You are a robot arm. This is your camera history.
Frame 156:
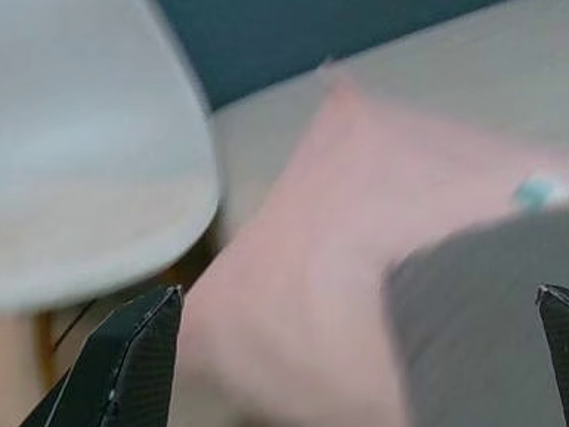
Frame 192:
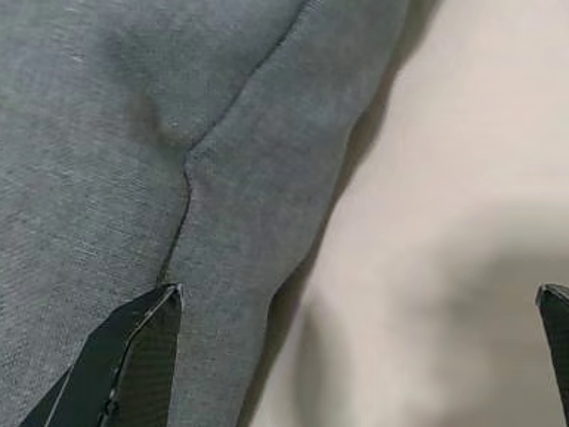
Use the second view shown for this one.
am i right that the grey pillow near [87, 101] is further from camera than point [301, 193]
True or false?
False
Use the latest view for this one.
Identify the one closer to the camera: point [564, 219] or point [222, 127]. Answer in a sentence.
Point [222, 127] is in front.
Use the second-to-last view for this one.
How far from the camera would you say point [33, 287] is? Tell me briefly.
Close to 77 centimetres.
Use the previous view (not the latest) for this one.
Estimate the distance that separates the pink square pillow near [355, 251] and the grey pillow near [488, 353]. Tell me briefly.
Roughly 22 centimetres in a straight line.
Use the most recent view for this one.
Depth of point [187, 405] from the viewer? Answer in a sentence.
That's 17 centimetres.
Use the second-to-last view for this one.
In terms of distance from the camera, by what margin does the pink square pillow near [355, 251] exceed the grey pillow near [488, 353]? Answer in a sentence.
It's 21 centimetres deeper.
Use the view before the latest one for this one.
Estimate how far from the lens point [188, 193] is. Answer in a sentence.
It's about 82 centimetres away.
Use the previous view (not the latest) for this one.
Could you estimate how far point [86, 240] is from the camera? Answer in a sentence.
It's 81 centimetres away.
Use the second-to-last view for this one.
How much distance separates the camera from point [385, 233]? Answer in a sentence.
That's 48 centimetres.
